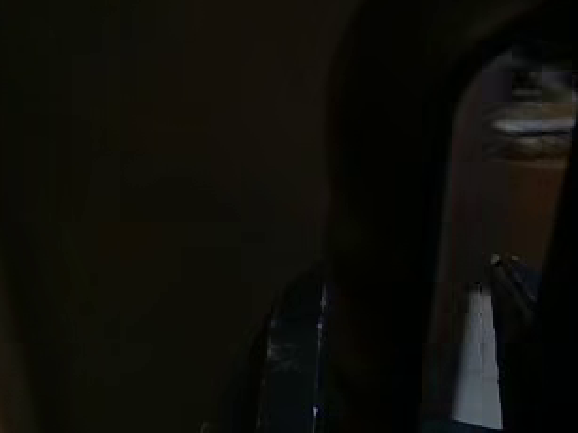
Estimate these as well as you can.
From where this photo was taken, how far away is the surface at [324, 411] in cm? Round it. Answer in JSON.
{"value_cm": 7}

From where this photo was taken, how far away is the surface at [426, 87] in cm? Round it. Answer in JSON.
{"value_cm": 6}

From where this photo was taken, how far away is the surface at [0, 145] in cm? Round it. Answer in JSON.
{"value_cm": 87}

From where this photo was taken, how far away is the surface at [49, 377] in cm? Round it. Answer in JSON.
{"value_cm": 101}

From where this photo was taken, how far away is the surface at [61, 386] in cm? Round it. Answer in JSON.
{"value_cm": 101}

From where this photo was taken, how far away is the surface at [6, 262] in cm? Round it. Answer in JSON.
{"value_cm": 94}

